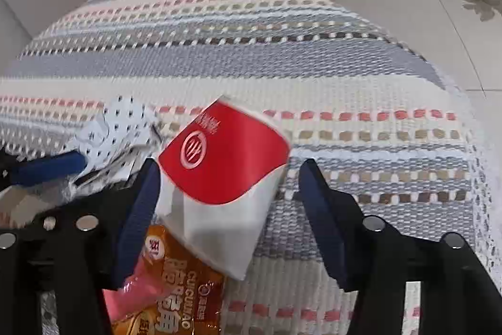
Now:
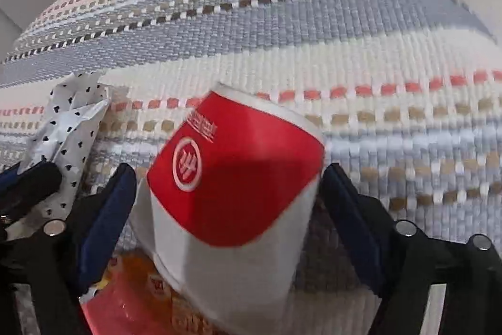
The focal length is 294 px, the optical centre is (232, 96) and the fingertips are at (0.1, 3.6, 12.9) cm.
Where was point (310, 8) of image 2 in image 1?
[295, 50]
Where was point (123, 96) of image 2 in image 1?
[139, 100]
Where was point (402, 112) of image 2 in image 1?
[354, 134]
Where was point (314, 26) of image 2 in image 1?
[296, 64]
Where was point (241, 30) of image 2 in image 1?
[239, 61]
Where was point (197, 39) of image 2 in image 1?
[204, 63]
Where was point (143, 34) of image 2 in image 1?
[159, 53]
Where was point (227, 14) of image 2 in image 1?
[230, 46]
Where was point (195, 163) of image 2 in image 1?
[200, 148]
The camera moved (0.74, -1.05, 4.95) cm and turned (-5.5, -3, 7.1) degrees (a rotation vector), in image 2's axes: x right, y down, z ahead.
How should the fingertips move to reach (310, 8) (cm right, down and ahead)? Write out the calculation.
In image 1: (295, 50)
Lens distortion: small
Without the rotation = (295, 50) rotated by (5.5, 3, -7.1) degrees = (305, 11)
Parallax in x = 305 - 310 = -5 px, too small to triangulate
Estimated depth ≈ 16.4 cm
Right of the camera ≈ 4.6 cm
Down from the camera ≈ -5.1 cm
Offset = (right, down, depth) - fingertips = (4.6, -5.1, 16.4) - (0.1, 3.6, 12.9) = (4.5, -8.7, 3.5) cm
Would closing now pinch that exact spot? no
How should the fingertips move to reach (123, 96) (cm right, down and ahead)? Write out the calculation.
In image 1: (139, 100)
Lens distortion: small
Without the rotation = (139, 100) rotated by (5.5, 3, -7.1) degrees = (155, 82)
Parallax in x = 155 - 123 = 32 px
Pixels from centre = 155 - 232 = -77 px
Depth = (focal length * move right - pixels from centre * move ahead) / parallax = (294 * 0.74 - (-77) * 4.95) / 32 = (217.56 - (-381.15)) / 32 = 598.71 / 32 = 18.7 cm
Right of the camera ≈ -7.3 cm
Down from the camera ≈ 0.0 cm
Offset = (right, down, depth) - fingertips = (-7.3, 0.0, 18.7) - (0.1, 3.6, 12.9) = (-7.4, -3.6, 5.8) cm
Would closing now pinch that exact spot? no
